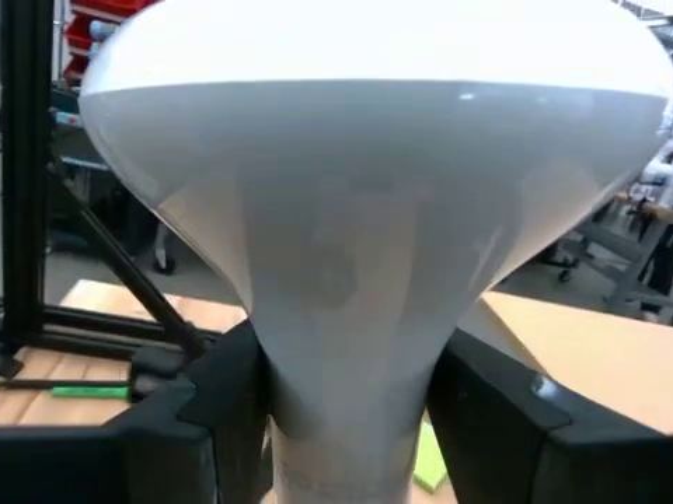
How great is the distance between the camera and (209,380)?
69 millimetres

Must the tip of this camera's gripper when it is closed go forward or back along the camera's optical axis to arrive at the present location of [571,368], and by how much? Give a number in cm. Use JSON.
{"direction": "forward", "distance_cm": 72.8}

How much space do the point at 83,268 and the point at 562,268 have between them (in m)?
3.634

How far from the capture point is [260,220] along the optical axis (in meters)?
0.062

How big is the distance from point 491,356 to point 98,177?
2.449m

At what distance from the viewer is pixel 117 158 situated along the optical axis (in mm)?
64

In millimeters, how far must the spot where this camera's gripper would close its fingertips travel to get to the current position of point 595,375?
887

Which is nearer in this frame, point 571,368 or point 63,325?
point 63,325

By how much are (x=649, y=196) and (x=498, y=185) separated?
353.4cm

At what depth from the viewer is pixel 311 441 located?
0.088 meters

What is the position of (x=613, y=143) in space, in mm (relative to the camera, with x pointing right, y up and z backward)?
(35, 14, -61)

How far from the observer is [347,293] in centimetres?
6.8

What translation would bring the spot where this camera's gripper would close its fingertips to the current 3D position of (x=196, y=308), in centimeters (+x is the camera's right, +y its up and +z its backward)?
(-21.9, -6.9, -57.7)

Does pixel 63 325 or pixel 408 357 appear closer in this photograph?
pixel 408 357

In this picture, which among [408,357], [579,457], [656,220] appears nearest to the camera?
[579,457]

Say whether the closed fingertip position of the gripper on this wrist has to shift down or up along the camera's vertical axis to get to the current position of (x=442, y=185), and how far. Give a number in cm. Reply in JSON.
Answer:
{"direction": "up", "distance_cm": 2.7}

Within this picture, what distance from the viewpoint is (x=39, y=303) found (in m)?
0.513

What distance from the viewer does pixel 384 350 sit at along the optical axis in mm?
77

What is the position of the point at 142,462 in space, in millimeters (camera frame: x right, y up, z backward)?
(-16, -18, -36)

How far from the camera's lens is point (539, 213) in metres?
0.064

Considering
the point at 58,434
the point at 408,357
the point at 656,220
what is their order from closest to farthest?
the point at 58,434 < the point at 408,357 < the point at 656,220

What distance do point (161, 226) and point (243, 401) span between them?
251.5cm

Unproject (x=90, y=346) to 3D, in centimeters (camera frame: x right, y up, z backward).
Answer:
(-30.5, -11.7, -53.7)

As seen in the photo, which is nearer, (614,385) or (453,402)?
(453,402)

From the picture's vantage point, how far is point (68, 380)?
486mm

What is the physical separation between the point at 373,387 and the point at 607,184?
4.8 cm

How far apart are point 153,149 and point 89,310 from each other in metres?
0.621
